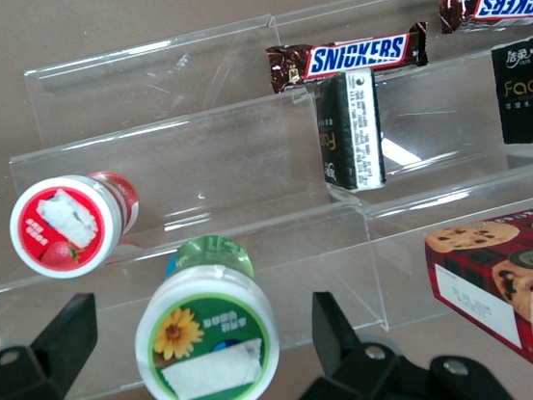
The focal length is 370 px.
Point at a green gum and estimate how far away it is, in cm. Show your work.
Pixel: (208, 333)
Opposite edges: (142, 317), (274, 317)
Span in pixels = 274 - 142 = 132 px
Real span ~ 5.0 cm
Depth = focal length * real span / span in pixels = 370 * 5.0 / 132 = 14.0 cm
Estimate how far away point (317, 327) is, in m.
0.130
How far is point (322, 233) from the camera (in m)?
0.231
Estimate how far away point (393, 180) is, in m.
0.369
